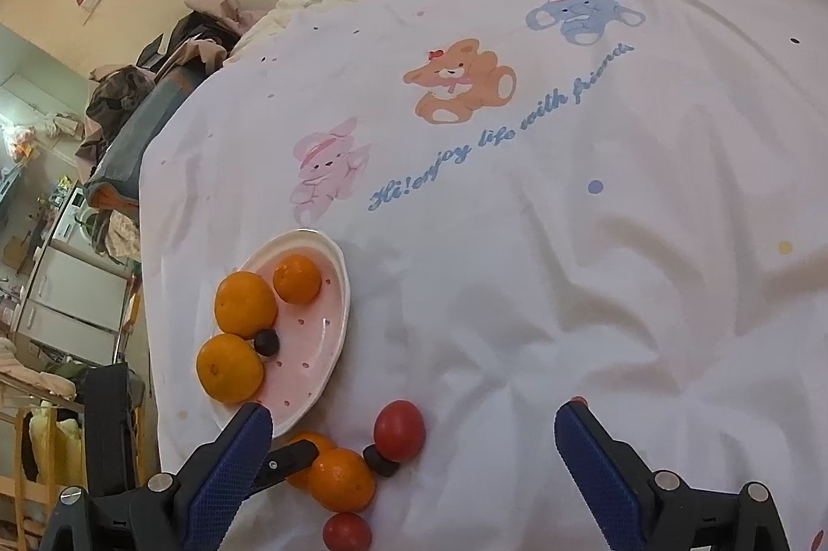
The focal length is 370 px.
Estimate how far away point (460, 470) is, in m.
0.19
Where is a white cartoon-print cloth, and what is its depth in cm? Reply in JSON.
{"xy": [598, 156], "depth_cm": 20.6}
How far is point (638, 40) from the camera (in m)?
0.21
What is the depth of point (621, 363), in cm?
16.5
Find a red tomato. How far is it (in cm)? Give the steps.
Pixel: (399, 424)
Endpoints: (373, 431), (425, 431)
Size in the image = 425 - 373 = 52 px
Physical size ≈ 3.1 cm
Depth = focal length * physical size / size in the image = 370 * 3.1 / 52 = 22.1 cm
